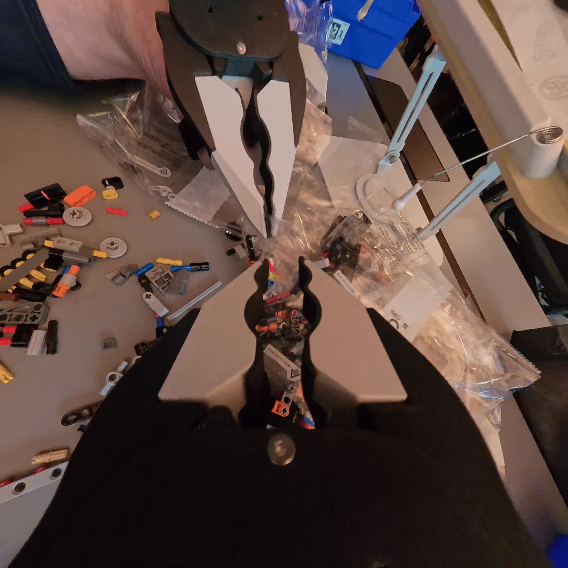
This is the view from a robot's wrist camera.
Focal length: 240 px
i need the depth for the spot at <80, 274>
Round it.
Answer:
7 inches
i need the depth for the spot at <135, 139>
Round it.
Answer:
9 inches
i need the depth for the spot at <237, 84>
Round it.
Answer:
6 inches
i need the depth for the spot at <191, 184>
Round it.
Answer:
10 inches
